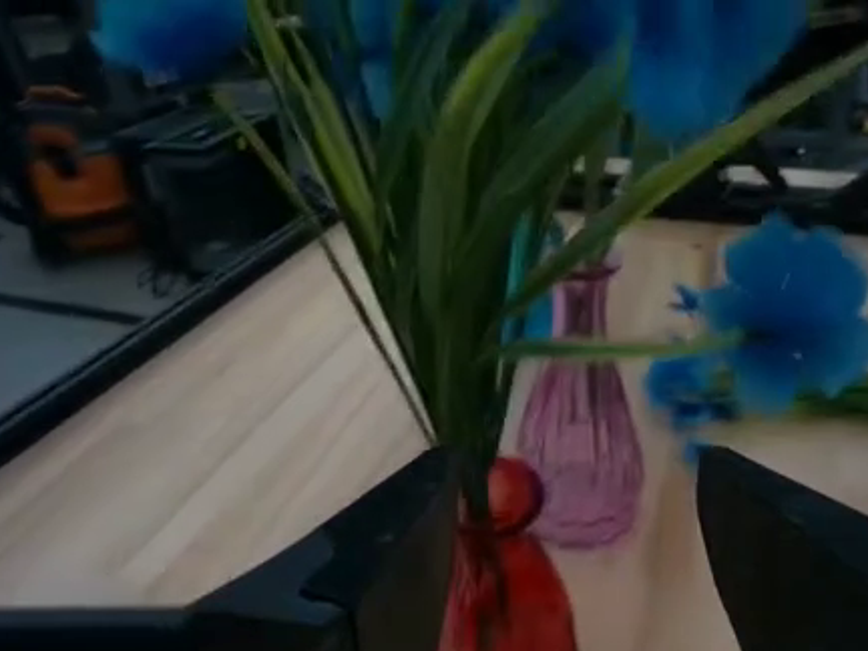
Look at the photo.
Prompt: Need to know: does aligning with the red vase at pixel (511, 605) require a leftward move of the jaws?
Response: yes

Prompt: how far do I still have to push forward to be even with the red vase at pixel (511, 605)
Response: 0.083 m

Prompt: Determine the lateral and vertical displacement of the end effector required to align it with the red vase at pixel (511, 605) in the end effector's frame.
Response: 0.015 m left, 0.096 m down

